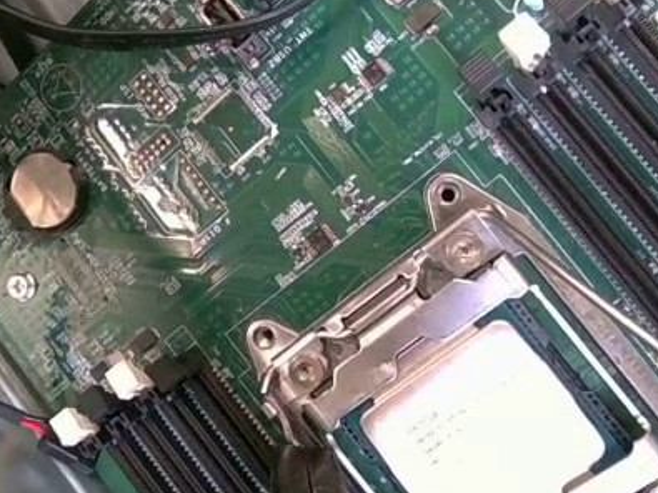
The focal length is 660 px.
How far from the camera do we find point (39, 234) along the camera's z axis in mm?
170

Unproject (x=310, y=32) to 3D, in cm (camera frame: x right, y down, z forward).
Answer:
(-0.5, -5.1, 16.1)

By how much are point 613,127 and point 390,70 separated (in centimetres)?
5.0

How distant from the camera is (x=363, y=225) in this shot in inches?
6.32

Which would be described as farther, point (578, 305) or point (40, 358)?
point (40, 358)

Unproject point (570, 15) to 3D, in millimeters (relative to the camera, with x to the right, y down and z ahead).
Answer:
(46, -44, 134)

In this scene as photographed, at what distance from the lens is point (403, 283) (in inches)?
6.00

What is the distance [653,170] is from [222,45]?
0.102m

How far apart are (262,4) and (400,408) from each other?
0.328 ft

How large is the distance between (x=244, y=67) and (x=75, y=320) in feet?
0.264

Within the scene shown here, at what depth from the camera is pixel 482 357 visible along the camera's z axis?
150 mm

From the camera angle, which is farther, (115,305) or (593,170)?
(115,305)

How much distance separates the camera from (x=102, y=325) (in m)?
0.171

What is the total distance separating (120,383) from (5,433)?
0.037 metres

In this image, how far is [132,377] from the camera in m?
0.150

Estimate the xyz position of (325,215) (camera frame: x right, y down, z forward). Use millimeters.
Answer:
(-1, -7, 162)

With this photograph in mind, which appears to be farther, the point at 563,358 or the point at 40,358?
the point at 40,358

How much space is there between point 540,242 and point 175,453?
0.103 meters

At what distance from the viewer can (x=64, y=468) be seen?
0.166 meters

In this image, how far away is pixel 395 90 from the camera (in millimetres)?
158

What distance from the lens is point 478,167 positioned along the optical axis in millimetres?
156
